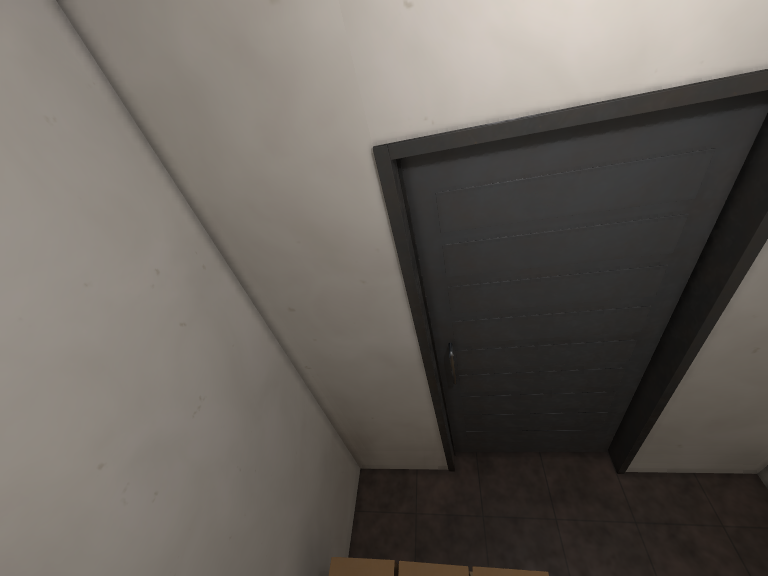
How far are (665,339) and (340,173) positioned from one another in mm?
1459

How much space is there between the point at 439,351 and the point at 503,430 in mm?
850

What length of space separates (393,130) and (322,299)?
66.4 centimetres

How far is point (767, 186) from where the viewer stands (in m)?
0.879

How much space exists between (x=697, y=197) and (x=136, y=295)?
1.586 metres

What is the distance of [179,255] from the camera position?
3.263 ft

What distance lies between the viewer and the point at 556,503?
1967 mm

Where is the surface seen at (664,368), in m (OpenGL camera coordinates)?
(1.180, -0.339, -1.418)

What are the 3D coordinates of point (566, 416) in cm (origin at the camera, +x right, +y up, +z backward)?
(100.6, -70.9, -185.9)

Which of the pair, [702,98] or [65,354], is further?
[702,98]

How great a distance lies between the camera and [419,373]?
153.6 centimetres

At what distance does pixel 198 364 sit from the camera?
1.023 metres

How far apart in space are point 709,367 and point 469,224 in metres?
1.144

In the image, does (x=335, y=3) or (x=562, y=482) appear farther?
(x=562, y=482)

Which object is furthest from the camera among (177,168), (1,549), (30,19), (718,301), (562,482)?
(562,482)

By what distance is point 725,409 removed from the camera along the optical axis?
59.12 inches

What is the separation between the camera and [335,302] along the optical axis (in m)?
1.280

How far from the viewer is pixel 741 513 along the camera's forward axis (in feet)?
5.788

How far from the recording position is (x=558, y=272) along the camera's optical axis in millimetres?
1226

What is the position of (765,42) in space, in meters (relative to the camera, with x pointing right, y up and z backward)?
(0.762, 0.490, -0.673)

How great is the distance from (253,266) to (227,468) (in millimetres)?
673

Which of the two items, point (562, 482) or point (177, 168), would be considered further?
point (562, 482)

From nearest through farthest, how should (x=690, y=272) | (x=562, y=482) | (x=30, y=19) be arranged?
(x=30, y=19)
(x=690, y=272)
(x=562, y=482)
